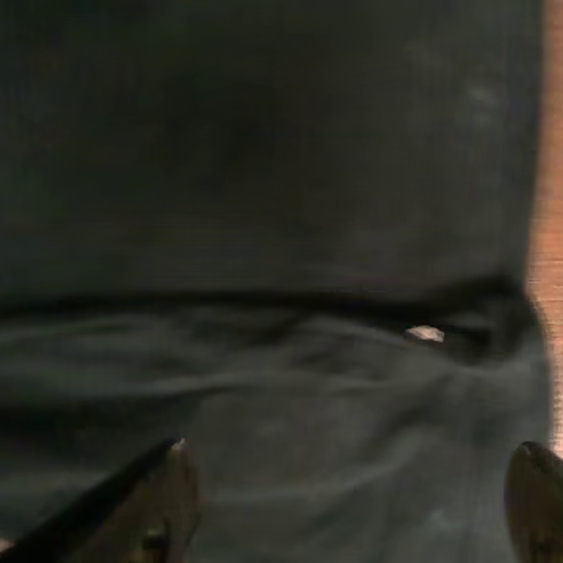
How far is the black cloth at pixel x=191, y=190 beyond where the jaws currently end, along the gripper axis? (in centimeters)
Answer:
11.1 centimeters
Side offset from my fingertips to the black cloth? (in centimeters)
Answer:
left by 5.8 centimeters
In the camera's picture, would you move the gripper up or down to point at the black cloth?
Answer:
up
